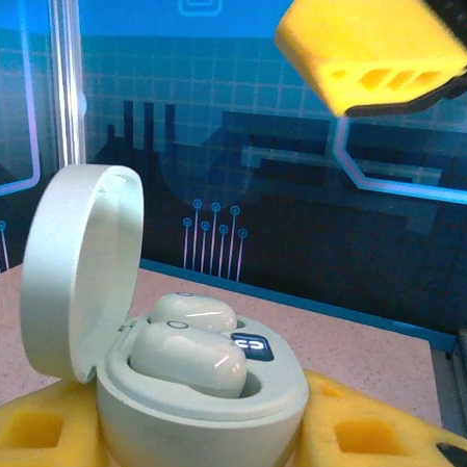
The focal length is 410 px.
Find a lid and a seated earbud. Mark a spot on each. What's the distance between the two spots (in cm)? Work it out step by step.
Lid: pixel (60, 347), depth ≈ 6.0 cm
Seated earbud: pixel (173, 351), depth ≈ 6.9 cm
Gap across the image ≈ 1.6 cm
Depth gap = 6.9 − 6.0 = 0.9 cm
Straight-line distance = √(gap across the image² + depth gap²) = √(1.6² + 0.9²) = 1.8 cm
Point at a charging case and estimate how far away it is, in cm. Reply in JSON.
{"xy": [191, 444], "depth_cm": 5.9}
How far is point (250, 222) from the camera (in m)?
0.709
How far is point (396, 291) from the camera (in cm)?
64.1
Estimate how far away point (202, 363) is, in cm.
6.7
